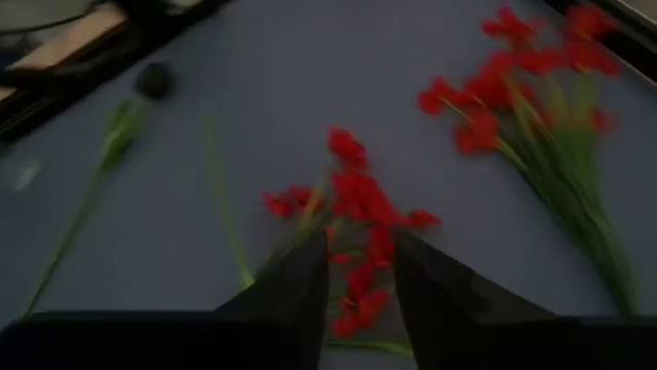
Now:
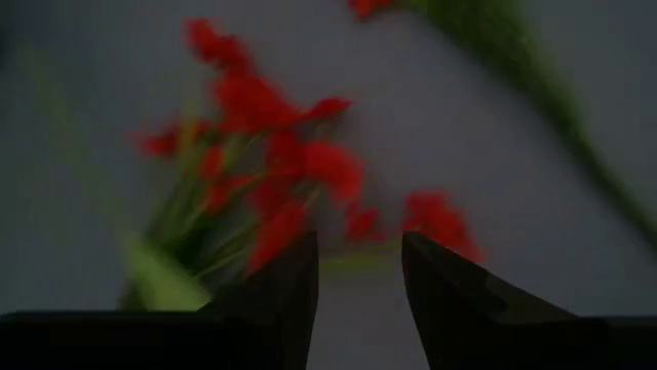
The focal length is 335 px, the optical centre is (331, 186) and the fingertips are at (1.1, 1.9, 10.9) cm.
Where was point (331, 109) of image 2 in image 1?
[424, 222]
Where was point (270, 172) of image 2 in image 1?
[366, 257]
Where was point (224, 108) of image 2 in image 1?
[338, 195]
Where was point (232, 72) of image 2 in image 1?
[349, 168]
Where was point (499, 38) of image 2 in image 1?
[575, 206]
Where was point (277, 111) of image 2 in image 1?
[380, 210]
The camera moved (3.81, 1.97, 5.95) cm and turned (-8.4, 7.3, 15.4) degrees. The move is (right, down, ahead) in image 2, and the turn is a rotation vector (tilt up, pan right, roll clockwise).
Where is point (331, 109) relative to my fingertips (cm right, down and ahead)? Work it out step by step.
Match in image 1: (424, 222)
Lens distortion: small
With the camera's turn undone = (424, 222) rotated by (8.4, -7.3, -15.4) degrees = (379, 153)
Shift in x = 379 − 331 = 48 px
Pixels from centre = 379 − 331 = 48 px
Depth = (focal length × move right − pixels from centre × move ahead) ÷ shift = (335 × 3.81 − 48 × 5.95) ÷ 48 = (1276.35 − 285.6) ÷ 48 = 990.75 ÷ 48 = 20.6 cm
Right of the camera = (x − centre x) × depth ÷ focal length = (331 − 331) × 20.6 ÷ 335 = 0.0 cm
Down from the camera = (y − centre y) × depth ÷ focal length = (109 − 186) × 20.6 ÷ 335 = -4.7 cm
Offset = (right, down, depth) − fingertips = (0.0, -4.7, 20.6) − (1.1, 1.9, 10.9) = (-1.1, -6.6, 9.7) cm
Would the fingertips close on that exact spot? no
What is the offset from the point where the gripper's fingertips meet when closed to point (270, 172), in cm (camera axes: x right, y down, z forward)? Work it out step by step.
Match in image 1: (366, 257)
Lens distortion: small
With the camera's turn undone = (366, 257) rotated by (8.4, -7.3, -15.4) degrees = (334, 201)
Shift in x = 334 − 270 = 64 px
Pixels from centre = 334 − 331 = 3 px
Depth = (focal length × move right − pixels from centre × move ahead) ÷ shift = (335 × 3.81 − 3 × 5.95) ÷ 64 = (1276.35 − 17.85) ÷ 64 = 1258.5 ÷ 64 = 19.7 cm
Right of the camera = (x − centre x) × depth ÷ focal length = (270 − 331) × 19.7 ÷ 335 = -3.6 cm
Down from the camera = (y − centre y) × depth ÷ focal length = (172 − 186) × 19.7 ÷ 335 = -0.8 cm
Offset = (right, down, depth) − fingertips = (-3.6, -0.8, 19.7) − (1.1, 1.9, 10.9) = (-4.7, -2.7, 8.8) cm
Would the fingertips close on that exact spot? no
